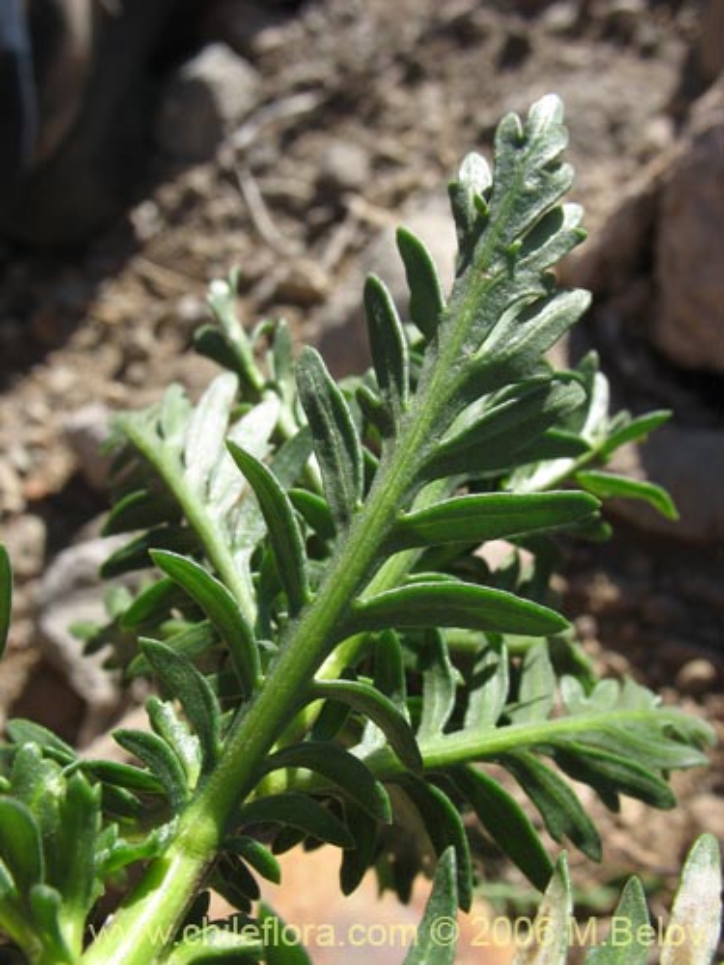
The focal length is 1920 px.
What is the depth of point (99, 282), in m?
0.535
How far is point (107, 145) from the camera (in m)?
0.540
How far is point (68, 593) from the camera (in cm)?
44.8
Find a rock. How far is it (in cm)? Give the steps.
Location: (72, 608)
Edge pixels: (72, 547), (89, 740)
Size in the image = sqrt((89 - 72)**2 + (740 - 547)**2) = 194 px
Real size ~ 4.5 cm
Distance from the camera = focal length * real size / size in the image = 1920 * 4.5 / 194 = 44.5 cm
